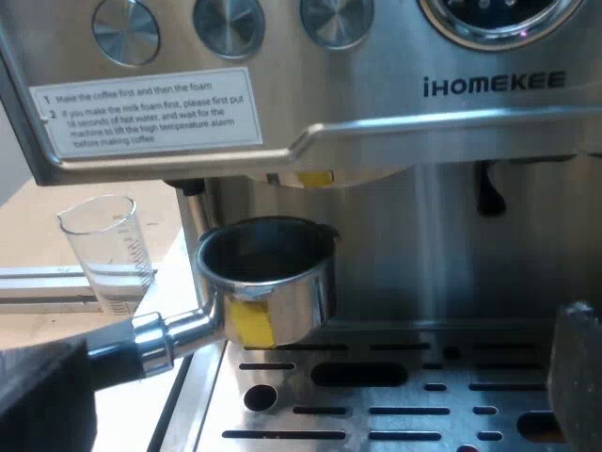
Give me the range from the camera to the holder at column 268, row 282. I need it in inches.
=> 9 in
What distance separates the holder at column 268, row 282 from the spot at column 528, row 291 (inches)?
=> 7 in
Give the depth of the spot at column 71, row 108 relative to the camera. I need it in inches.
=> 7 in
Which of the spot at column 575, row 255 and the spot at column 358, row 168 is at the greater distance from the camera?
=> The spot at column 575, row 255
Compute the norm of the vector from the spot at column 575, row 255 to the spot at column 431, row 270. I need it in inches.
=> 3 in
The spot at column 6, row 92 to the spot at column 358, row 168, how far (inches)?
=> 4 in
